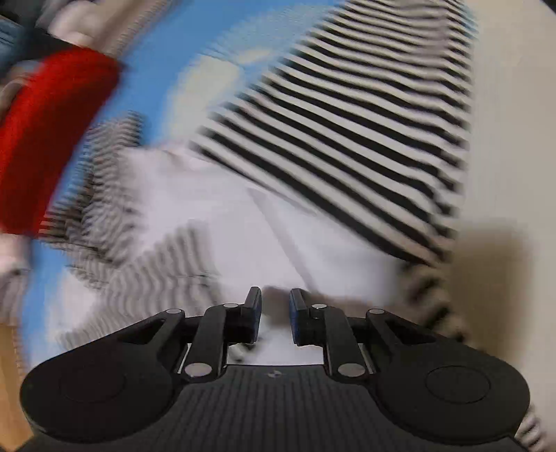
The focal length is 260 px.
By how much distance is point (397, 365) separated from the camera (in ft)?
0.181

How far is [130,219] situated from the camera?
28.0 centimetres

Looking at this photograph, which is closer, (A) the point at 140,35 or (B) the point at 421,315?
(B) the point at 421,315

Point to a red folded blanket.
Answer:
(45,138)

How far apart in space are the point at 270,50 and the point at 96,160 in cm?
34.6

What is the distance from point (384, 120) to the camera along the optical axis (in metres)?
0.170

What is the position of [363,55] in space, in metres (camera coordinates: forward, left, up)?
(0.189, -0.080, 0.165)

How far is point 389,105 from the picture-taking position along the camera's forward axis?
0.170m

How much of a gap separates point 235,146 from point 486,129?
202 mm

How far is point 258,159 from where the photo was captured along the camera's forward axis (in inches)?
7.83

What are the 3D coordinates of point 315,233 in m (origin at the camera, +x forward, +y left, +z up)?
(0.174, -0.026, 0.000)

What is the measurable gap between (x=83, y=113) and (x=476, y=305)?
2.480 feet

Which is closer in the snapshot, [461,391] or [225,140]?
[461,391]

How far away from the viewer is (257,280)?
0.186 metres

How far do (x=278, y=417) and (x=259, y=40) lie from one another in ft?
1.211

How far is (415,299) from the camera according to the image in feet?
0.445

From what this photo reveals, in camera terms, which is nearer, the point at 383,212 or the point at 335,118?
the point at 383,212

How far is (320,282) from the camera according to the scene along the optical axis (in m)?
0.166
